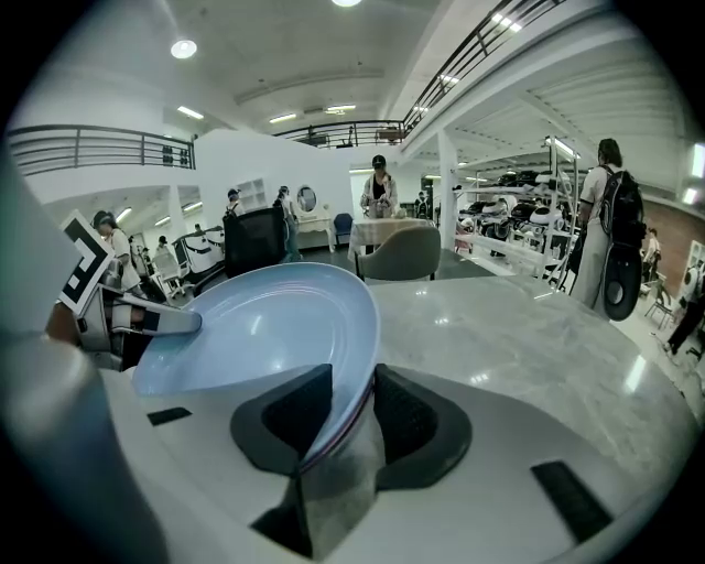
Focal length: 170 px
> how far away is the plate seen at (264, 325) from the camera in this shot
Use centimetres.
around 16.7 cm
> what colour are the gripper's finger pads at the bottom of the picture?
the finger pads are black.
> Tell me the distance from the viewpoint to the surface at (313, 175). Use centimetres.
around 316.4 cm
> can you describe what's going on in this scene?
a gripper with dark fingers is holding a light blue plate next to a shiny marbled tabletop. behind it is a big bright indoor space with chairs, tables, racks of stuff and a railed upper level. several people are standing around in the background, some of them wearing caps or backpacks.
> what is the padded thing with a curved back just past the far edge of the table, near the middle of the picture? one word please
chair
